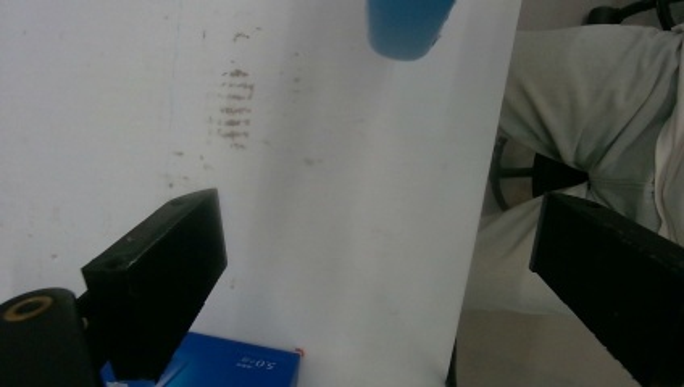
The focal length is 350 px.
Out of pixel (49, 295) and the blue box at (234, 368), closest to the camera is pixel (49, 295).
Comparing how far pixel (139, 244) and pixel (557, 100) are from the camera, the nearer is pixel (139, 244).
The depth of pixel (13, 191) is 13.8 in.
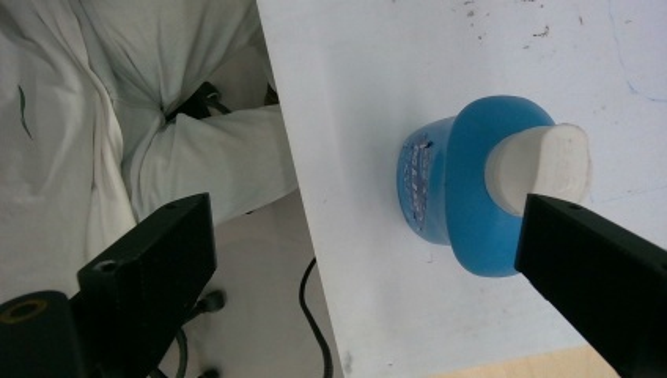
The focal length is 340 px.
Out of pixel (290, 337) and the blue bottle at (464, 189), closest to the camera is the blue bottle at (464, 189).
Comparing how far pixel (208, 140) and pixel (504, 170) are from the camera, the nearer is pixel (504, 170).
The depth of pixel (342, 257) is 12.4 in.
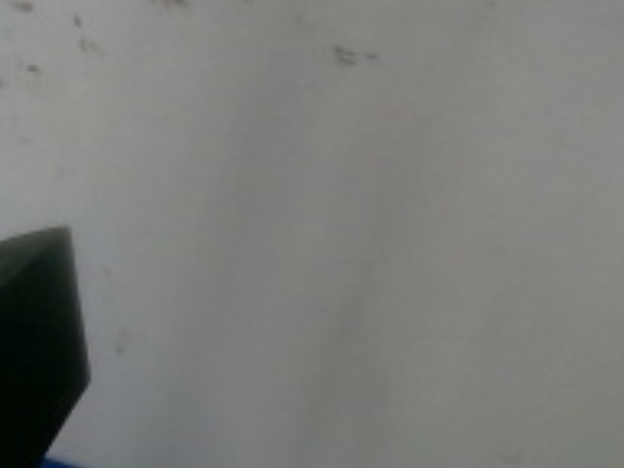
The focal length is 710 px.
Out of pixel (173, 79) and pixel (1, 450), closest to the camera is pixel (1, 450).
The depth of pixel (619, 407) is 10.3 in.
